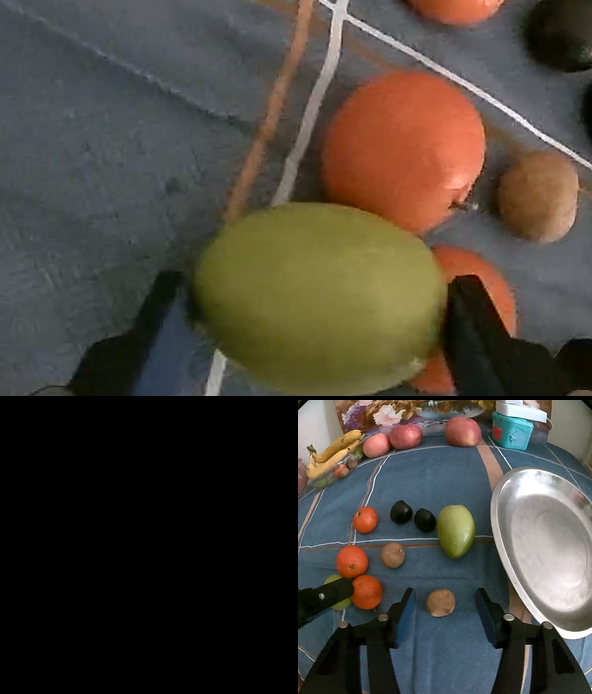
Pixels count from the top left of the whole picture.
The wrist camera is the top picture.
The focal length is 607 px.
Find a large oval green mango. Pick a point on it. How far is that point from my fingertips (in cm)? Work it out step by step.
Where the fingertips would meet: at (308, 282), depth ≈ 13.1 cm
Large oval green mango: at (318, 300), depth ≈ 10.4 cm
Ahead = object depth - fingertip depth = 10.4 - 13.1 = -2.7 cm
Right of the fingertips ≈ 0.2 cm
Down from the fingertips ≈ -0.4 cm
Total distance = √(ahead² + right² + down²) = √((-2.7)² + 0.2² + (-0.4)²) = 2.7 cm
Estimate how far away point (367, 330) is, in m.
0.10
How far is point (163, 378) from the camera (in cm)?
9.5
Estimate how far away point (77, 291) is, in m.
0.12
